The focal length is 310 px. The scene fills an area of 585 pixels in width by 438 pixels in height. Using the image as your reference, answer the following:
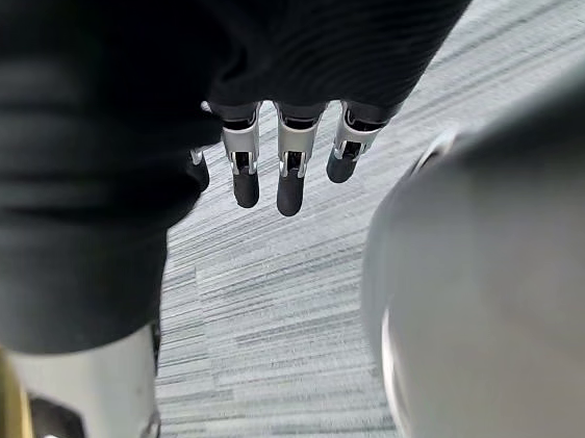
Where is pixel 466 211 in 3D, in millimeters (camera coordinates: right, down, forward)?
(79, -3, 149)

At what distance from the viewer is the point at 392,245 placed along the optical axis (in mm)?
182

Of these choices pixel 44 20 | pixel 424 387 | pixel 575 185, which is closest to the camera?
pixel 44 20

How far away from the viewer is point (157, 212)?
6.2cm

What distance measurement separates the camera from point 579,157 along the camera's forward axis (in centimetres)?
13.2

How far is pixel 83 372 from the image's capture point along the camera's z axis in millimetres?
52

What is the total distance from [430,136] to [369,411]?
48.6 centimetres

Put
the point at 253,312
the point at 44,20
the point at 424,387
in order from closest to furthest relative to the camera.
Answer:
the point at 44,20 < the point at 424,387 < the point at 253,312

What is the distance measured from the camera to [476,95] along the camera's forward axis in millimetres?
531

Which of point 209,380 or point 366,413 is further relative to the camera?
point 209,380

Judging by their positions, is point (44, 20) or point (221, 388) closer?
point (44, 20)

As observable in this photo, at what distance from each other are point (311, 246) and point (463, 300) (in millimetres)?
500

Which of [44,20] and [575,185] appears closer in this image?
[44,20]

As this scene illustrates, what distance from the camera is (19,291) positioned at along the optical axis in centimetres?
4.7

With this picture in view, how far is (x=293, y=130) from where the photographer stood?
147 millimetres

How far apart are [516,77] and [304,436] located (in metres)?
0.719

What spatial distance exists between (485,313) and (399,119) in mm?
469

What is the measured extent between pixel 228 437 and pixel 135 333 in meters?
0.780

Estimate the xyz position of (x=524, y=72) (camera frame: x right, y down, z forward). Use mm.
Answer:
(352, -224, 504)

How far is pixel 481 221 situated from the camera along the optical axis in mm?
143

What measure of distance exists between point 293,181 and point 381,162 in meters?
0.440

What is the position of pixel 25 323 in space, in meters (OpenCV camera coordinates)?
(-0.044, 0.017, 0.049)

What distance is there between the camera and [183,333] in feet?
2.560
